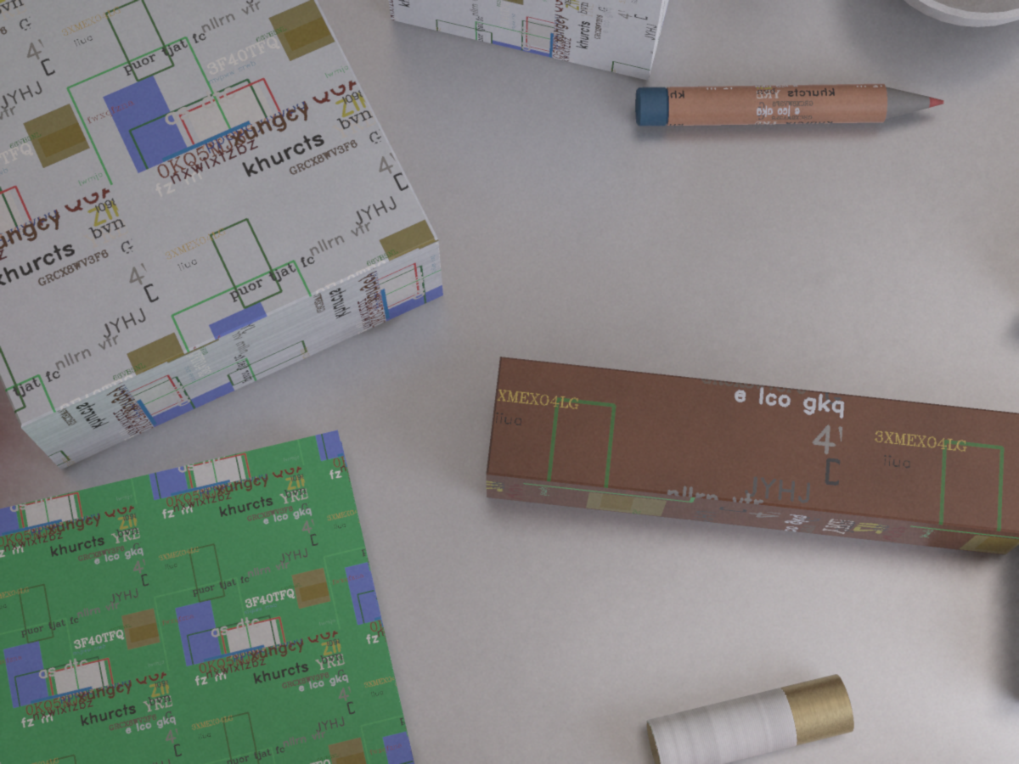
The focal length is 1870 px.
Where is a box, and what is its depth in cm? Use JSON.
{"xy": [755, 456], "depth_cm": 65.8}
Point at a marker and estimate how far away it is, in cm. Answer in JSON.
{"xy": [774, 104], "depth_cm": 72.2}
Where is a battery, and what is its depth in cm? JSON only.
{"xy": [753, 724], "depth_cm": 64.8}
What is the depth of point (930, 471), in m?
0.657
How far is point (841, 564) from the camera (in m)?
0.686
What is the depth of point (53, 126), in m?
0.666
